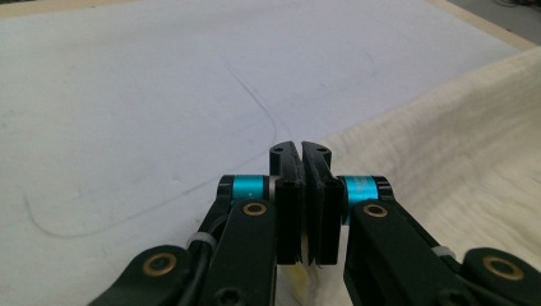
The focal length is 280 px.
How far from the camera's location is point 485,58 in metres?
0.301

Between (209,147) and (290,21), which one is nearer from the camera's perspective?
(209,147)

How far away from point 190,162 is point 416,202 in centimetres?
13.6

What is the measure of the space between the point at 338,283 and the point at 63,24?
0.959 ft

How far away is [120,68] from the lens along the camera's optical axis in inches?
8.28

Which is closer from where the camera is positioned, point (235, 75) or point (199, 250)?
point (199, 250)

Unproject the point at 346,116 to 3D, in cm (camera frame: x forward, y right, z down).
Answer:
(20.9, 5.7, -2.7)

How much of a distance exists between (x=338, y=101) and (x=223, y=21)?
0.146 m

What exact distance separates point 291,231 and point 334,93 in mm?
168

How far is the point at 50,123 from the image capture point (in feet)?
0.556

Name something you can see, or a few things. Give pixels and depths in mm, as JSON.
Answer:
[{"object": "cloth", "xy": [447, 153], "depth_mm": 178}]

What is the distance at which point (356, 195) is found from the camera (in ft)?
0.258

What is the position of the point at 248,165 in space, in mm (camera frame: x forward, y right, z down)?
(169, -14, 7)

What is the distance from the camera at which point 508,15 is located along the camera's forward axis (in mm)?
2172

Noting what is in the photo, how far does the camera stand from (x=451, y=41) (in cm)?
31.7

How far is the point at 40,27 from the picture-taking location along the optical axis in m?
0.231

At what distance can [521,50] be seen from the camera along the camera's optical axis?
1.079 feet
